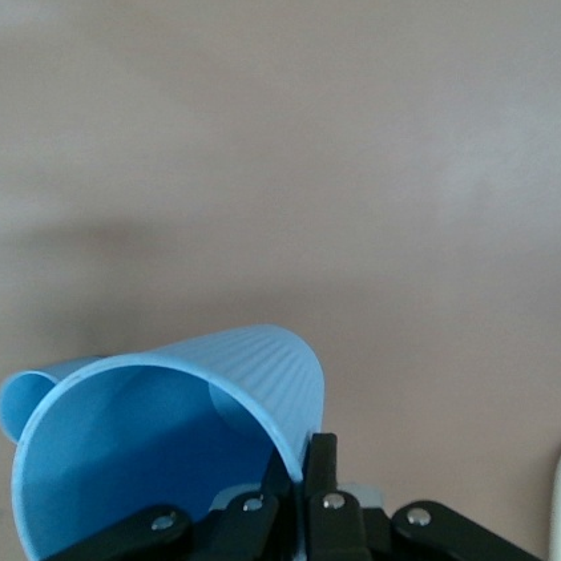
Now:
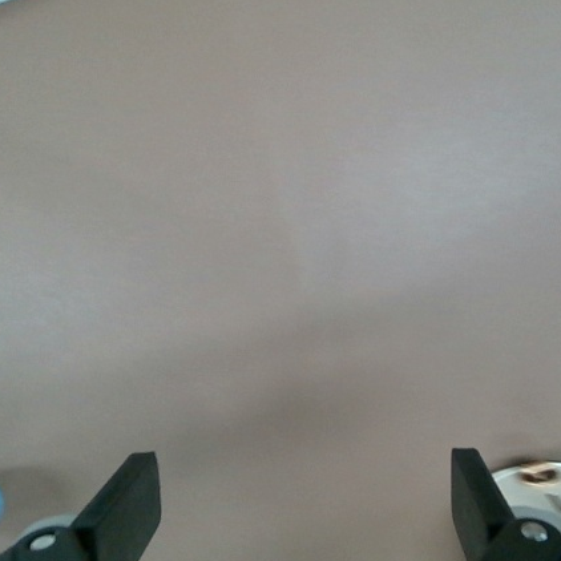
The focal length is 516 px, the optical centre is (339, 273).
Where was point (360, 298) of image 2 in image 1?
[500, 244]
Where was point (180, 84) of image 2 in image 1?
[358, 5]
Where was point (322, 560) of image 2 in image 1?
[415, 485]
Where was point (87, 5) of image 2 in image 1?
out of view
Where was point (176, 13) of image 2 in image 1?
out of view
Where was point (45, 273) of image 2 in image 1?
[195, 173]
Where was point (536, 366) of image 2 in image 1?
out of view
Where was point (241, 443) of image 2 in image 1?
[358, 364]
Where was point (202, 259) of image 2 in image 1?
[352, 183]
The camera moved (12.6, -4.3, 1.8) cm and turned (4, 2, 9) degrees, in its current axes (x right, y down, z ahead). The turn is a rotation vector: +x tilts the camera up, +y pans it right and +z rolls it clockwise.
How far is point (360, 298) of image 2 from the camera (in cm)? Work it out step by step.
In image 1: (500, 244)
Lens distortion: small
With the camera's turn undone = (500, 244) rotated by (-4, -2, -9) degrees = (476, 257)
Parallax in x = 476 − 360 = 116 px
Pixels from centre = 476 − 339 = 137 px
Depth = (focal length × move right − pixels from centre × move ahead) / parallax = (516 × 12.6 − 137 × 1.8) / 116 = (6501.6 − 246.6) / 116 = 6255 / 116 = 53.9 cm
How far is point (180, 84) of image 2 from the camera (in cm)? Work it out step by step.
In image 1: (358, 5)
Lens distortion: small
With the camera's turn undone = (358, 5) rotated by (-4, -2, -9) degrees = (302, 51)
Parallax in x = 302 − 180 = 122 px
Pixels from centre = 302 − 339 = -37 px
Depth = (focal length × move right − pixels from centre × move ahead) / parallax = (516 × 12.6 − (-37) × 1.8) / 122 = (6501.6 − (-66.6)) / 122 = 6568.2 / 122 = 53.8 cm
